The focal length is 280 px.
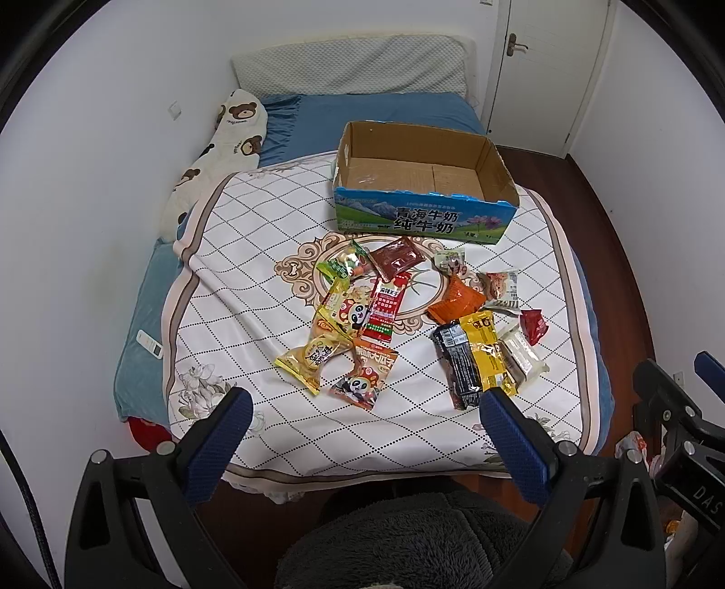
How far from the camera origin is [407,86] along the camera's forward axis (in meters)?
1.42

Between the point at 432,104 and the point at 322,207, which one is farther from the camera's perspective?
the point at 432,104

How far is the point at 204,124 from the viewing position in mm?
1072

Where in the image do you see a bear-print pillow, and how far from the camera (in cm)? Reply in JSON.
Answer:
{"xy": [227, 141], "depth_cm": 111.4}

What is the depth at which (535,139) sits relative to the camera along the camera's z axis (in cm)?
168.7

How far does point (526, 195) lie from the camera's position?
578mm

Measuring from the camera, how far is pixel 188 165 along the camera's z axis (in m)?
1.02

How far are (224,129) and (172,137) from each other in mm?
330

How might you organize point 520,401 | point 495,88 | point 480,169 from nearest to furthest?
1. point 520,401
2. point 480,169
3. point 495,88

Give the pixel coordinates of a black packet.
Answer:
(460, 363)

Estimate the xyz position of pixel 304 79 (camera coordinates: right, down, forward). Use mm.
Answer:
(-350, -1380, 1312)

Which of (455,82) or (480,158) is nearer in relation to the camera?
(480,158)

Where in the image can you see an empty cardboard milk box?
[422, 218]

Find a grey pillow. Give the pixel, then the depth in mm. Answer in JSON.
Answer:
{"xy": [349, 66], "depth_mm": 1275}

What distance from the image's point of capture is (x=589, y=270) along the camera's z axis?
129.4 cm

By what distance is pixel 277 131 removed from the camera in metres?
1.28

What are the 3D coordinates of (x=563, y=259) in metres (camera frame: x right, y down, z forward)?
(0.447, -0.086, 0.482)

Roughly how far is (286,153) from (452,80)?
4.207ft

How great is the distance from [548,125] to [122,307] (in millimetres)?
2925

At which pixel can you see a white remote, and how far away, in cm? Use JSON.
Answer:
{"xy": [150, 343], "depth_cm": 70.0}

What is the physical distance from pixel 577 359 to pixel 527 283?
189 millimetres

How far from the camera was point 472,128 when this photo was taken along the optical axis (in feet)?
4.07

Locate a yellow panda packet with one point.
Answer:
[349,313]
